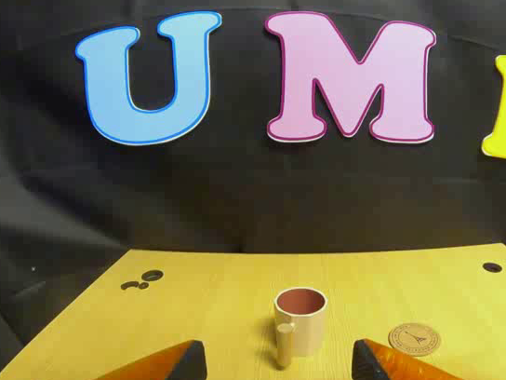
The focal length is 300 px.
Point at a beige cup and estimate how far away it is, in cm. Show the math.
Position in the image: (302, 303)
Opposite edges: (275, 321), (324, 321)
Apparent size = 324 - 275 = 49 px
Physical size ≈ 6.6 cm
Depth = focal length × physical size / apparent size = 300 × 6.6 / 49 = 40.4 cm
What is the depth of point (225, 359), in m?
0.394
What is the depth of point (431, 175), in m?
0.578
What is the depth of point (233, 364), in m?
0.385
